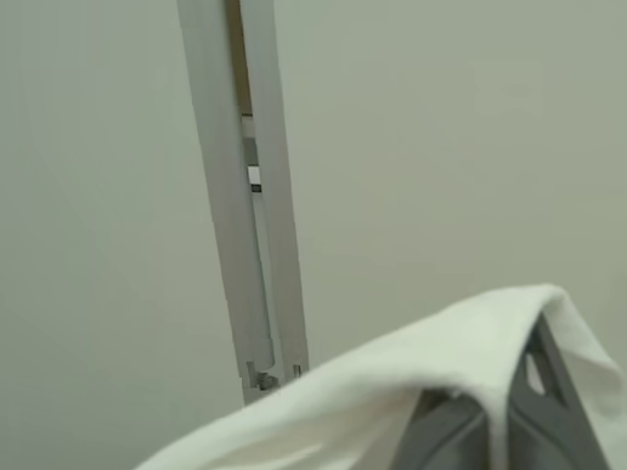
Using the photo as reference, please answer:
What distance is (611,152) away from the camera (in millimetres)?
367

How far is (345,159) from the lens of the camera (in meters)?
0.423

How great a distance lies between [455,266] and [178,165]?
207mm

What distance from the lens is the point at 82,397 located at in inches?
22.37

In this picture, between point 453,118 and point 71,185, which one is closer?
point 453,118

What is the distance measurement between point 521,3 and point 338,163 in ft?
0.521

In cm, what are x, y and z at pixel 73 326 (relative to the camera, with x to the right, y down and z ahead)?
(-18.6, 7.4, 53.9)

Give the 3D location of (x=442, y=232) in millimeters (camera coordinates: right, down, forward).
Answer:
(91, -2, 423)

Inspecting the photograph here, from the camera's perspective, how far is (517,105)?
37.6 cm

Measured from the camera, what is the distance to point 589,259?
396 millimetres

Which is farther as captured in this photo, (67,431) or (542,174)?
(67,431)

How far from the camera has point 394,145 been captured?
409 millimetres

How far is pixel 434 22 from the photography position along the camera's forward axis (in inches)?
14.69

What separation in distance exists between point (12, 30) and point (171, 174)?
133 mm

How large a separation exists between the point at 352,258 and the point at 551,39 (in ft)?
0.670

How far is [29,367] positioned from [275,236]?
25.6 centimetres

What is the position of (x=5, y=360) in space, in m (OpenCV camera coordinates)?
(-0.250, 0.106, 0.571)

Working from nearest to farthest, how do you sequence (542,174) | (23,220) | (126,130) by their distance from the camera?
(542,174), (126,130), (23,220)

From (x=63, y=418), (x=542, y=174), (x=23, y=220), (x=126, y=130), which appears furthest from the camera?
(x=63, y=418)

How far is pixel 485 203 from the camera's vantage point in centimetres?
40.6

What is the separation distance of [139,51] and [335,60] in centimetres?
13.0

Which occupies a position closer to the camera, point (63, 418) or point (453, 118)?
point (453, 118)

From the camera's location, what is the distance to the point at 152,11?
1.394 feet
